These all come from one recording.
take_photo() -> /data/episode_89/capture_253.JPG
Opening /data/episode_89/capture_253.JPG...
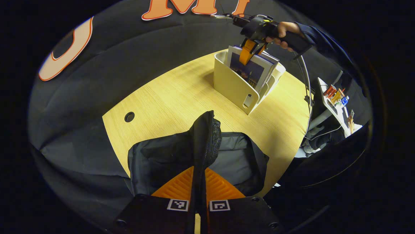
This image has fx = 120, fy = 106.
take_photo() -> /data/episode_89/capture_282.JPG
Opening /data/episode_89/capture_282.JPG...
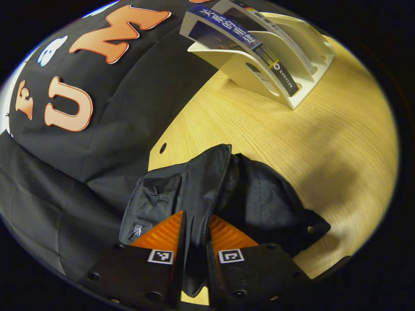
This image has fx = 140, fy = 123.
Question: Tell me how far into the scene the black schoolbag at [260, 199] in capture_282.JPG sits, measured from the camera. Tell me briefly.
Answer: Estimated at 151 mm.

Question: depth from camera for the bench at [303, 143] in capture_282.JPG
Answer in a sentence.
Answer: It's about 172 mm away.

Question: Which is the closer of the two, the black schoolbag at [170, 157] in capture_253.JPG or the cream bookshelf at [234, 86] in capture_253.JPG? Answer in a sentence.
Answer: The black schoolbag is nearer the lens.

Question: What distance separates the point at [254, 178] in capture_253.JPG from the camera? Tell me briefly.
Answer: 310 mm.

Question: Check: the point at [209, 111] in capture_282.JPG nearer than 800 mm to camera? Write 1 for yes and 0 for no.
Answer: 1

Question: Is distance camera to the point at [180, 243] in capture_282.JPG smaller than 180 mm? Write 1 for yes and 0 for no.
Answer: 1

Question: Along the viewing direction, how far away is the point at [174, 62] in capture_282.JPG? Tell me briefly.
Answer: Looks like 437 mm.

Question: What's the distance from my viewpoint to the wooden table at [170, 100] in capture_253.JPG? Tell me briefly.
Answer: Close to 482 mm.

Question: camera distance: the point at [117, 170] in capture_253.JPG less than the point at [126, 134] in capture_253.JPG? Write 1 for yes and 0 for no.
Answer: 0

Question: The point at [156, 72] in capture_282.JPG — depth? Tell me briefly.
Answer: Roughly 445 mm from the viewpoint.

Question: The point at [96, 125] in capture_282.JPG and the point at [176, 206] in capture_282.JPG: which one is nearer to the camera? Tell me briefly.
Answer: Closer: the point at [176, 206] in capture_282.JPG

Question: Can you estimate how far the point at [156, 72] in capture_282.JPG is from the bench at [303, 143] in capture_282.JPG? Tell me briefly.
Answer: Straight line: 572 mm.

